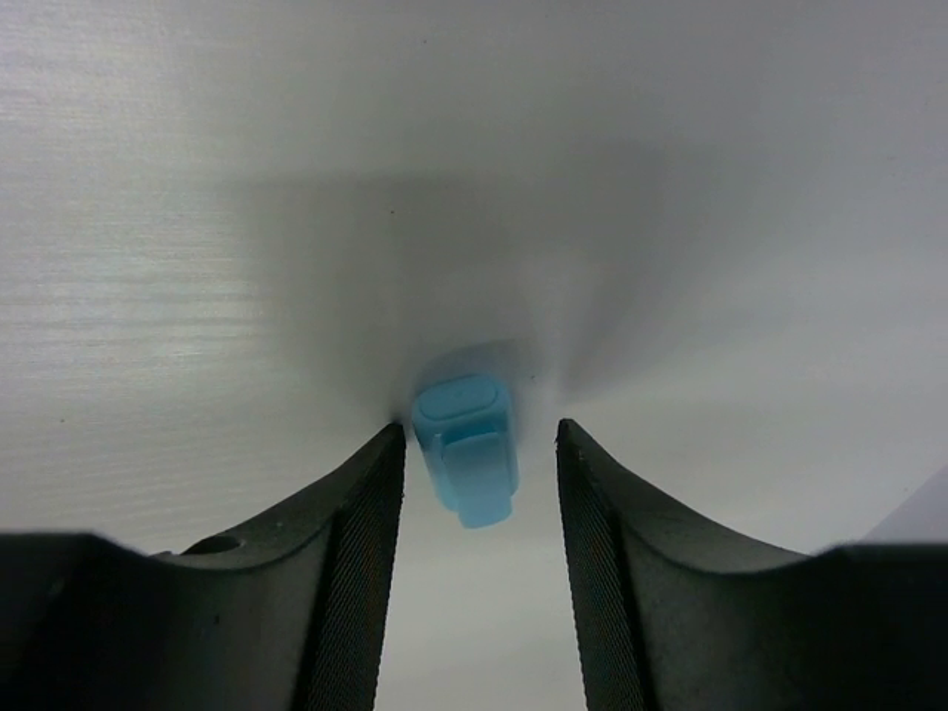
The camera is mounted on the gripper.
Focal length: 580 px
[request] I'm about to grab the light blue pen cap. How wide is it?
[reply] 21 millimetres
